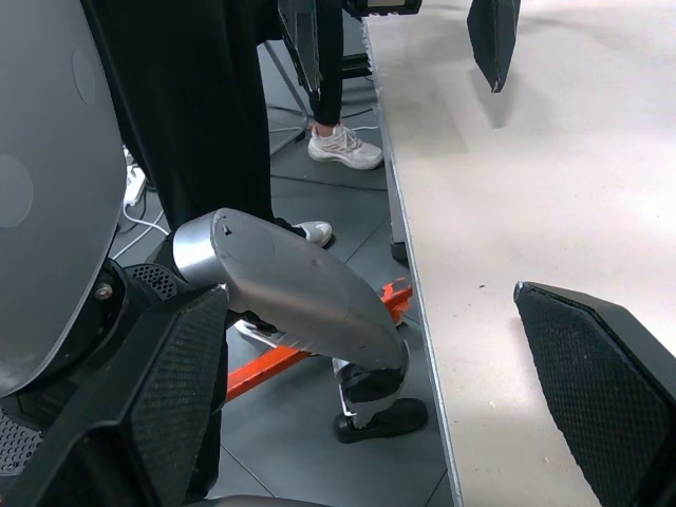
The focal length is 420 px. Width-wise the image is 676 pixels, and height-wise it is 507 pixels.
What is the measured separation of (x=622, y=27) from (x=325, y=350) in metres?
0.362

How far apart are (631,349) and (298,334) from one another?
35.0cm

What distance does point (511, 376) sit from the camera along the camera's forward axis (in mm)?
106

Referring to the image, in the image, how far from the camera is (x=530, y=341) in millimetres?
92

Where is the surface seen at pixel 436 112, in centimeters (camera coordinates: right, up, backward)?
(4.8, 6.5, -19.2)

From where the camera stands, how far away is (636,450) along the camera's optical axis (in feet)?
0.205

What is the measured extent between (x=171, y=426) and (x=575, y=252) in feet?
0.401

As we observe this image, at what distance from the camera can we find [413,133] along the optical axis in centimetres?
18.4

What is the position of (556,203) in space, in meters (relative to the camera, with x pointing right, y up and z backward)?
(0.078, 0.017, -0.144)

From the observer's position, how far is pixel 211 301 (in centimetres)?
9.1

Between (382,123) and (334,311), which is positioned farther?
(334,311)

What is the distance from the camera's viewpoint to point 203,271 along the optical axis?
31.0 centimetres

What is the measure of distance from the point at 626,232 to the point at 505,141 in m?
0.060

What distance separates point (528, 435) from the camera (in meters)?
0.097

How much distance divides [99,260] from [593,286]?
0.591 feet

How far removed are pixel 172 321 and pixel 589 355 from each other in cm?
7.4

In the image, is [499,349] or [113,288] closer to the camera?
[499,349]

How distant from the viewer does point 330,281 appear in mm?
406

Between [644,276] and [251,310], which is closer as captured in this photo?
[644,276]

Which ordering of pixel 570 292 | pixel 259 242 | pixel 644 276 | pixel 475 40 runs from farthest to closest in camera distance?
pixel 259 242 > pixel 475 40 > pixel 644 276 > pixel 570 292

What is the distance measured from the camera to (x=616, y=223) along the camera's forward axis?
13.4 cm

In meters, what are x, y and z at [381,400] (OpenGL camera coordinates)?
(0.073, -0.220, -0.615)

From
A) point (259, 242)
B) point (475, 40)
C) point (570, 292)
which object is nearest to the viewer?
point (570, 292)
